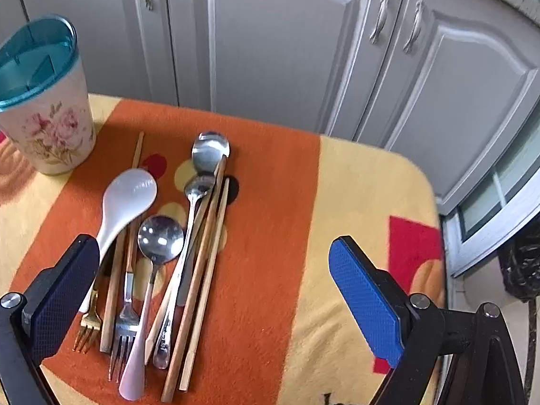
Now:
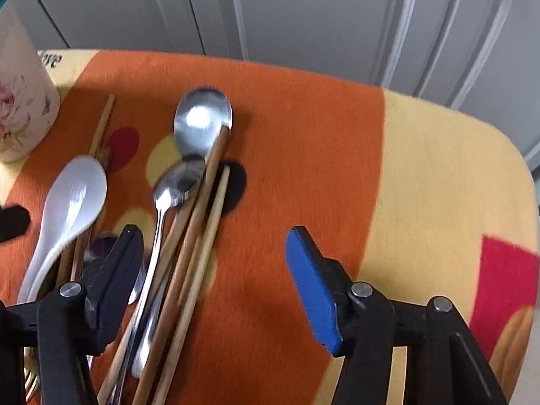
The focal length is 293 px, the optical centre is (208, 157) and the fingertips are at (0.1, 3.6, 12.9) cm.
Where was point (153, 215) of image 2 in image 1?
[184, 205]
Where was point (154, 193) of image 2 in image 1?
[185, 192]
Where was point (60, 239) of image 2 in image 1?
[120, 222]
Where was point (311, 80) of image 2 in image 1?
[276, 130]
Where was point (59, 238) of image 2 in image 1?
[119, 221]
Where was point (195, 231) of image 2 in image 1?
[213, 213]
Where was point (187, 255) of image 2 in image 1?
[210, 226]
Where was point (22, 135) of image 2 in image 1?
[74, 153]
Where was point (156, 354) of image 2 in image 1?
[195, 288]
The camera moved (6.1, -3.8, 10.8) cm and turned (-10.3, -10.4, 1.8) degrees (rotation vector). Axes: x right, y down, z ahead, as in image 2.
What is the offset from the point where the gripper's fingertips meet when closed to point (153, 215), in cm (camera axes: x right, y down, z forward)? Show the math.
Same point in image 1: (184, 205)
Lens distortion: small
Corrected for the turn = (184, 205) rotated by (10.3, 10.4, -1.8) degrees = (238, 152)
Parallax in x = 238 - 153 = 85 px
Pixels from centre = 238 - 208 = 30 px
Depth = (focal length * move right - pixels from centre * move ahead) / parallax = (293 * 6.1 - 30 * 10.8) / 85 = (1787.3 - 324) / 85 = 1463.3 / 85 = 17.2 cm
Right of the camera = (x - centre x) * depth / focal length = (153 - 208) * 17.2 / 293 = -3.2 cm
Down from the camera = (y - centre y) * depth / focal length = (215 - 157) * 17.2 / 293 = 3.4 cm
From the fingertips = (right, down, depth) - fingertips = (-3.2, 3.4, 17.2) - (0.1, 3.6, 12.9) = (-3.3, -0.2, 4.3) cm
Would the fingertips close on that exact spot? no
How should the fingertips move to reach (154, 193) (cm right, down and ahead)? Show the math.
Same point in image 1: (185, 192)
Lens distortion: small
Corrected for the turn = (185, 192) rotated by (10.3, 10.4, -1.8) degrees = (239, 139)
Parallax in x = 239 - 154 = 85 px
Pixels from centre = 239 - 208 = 31 px
Depth = (focal length * move right - pixels from centre * move ahead) / parallax = (293 * 6.1 - 31 * 10.8) / 85 = (1787.3 - 334.8) / 85 = 1452.5 / 85 = 17.1 cm
Right of the camera = (x - centre x) * depth / focal length = (154 - 208) * 17.1 / 293 = -3.2 cm
Down from the camera = (y - centre y) * depth / focal length = (193 - 157) * 17.1 / 293 = 2.1 cm
From the fingertips = (right, down, depth) - fingertips = (-3.2, 2.1, 17.1) - (0.1, 3.6, 12.9) = (-3.3, -1.5, 4.2) cm
Would the fingertips close on that exact spot? no
